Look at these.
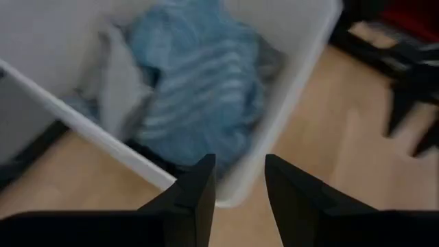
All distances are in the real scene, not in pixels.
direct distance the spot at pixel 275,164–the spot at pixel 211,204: 3.1 cm
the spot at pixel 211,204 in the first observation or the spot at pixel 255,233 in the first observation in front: the spot at pixel 211,204 in the first observation
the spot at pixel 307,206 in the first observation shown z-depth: 6.6 cm
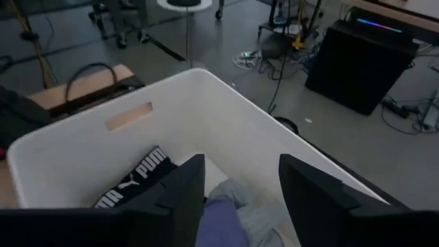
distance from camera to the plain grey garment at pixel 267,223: 32.6 cm
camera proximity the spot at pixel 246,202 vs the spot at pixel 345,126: the spot at pixel 246,202
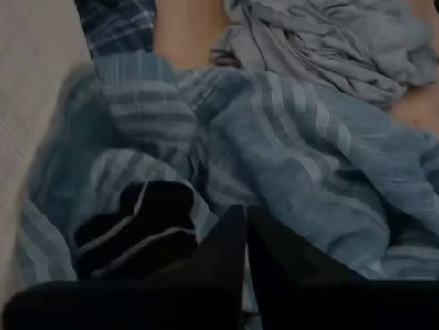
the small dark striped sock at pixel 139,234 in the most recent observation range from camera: 19.5 cm
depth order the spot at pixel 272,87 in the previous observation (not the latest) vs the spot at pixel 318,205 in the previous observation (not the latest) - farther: the spot at pixel 272,87 in the previous observation (not the latest)
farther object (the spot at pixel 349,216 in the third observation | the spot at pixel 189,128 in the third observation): the spot at pixel 189,128 in the third observation
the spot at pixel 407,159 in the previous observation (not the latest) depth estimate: 158.4 cm
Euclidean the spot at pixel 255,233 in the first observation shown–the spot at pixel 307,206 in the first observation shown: 35.0 cm
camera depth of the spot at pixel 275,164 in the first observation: 9.3 cm
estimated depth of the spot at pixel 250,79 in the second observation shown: 205.3 cm
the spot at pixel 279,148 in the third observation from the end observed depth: 45.6 cm
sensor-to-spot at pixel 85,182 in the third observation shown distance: 21.4 cm
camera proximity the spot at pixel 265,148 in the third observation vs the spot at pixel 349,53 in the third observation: the spot at pixel 265,148 in the third observation
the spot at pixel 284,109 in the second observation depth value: 186.1 cm
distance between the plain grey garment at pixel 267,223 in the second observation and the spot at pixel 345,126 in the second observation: 171.8 cm
